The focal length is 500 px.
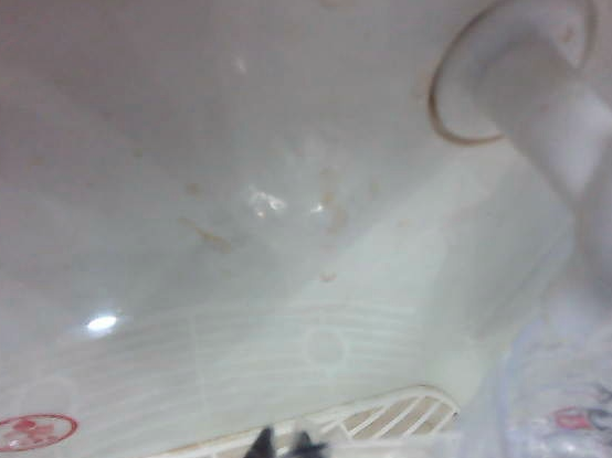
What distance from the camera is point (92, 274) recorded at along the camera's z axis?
0.10 meters

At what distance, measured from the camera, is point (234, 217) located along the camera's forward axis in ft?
0.34

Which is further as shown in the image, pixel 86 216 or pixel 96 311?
pixel 96 311

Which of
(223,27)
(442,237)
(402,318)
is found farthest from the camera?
(402,318)

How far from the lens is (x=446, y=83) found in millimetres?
91

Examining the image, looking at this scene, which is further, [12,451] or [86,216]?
[12,451]

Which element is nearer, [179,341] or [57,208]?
[57,208]

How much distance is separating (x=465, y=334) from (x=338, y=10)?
0.15m

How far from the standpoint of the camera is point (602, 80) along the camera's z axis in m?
0.10

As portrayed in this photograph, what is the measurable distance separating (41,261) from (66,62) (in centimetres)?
4.2

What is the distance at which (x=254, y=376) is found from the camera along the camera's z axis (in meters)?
0.16

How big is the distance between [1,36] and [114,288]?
0.06 m

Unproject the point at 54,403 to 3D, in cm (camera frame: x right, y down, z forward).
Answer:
(-6.7, 4.7, 13.8)

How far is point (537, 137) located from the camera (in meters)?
0.08

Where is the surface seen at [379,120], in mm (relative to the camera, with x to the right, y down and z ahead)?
(14, -20, 93)

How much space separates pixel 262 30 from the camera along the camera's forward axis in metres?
0.07

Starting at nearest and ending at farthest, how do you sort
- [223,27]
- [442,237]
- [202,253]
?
[223,27]
[202,253]
[442,237]

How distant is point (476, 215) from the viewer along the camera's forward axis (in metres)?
0.13

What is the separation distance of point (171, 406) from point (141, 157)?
0.345ft

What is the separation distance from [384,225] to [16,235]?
7.5 cm

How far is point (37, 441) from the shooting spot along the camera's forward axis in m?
0.15

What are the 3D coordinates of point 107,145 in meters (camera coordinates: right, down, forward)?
(-0.031, -0.013, 0.081)

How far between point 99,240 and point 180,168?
0.073ft
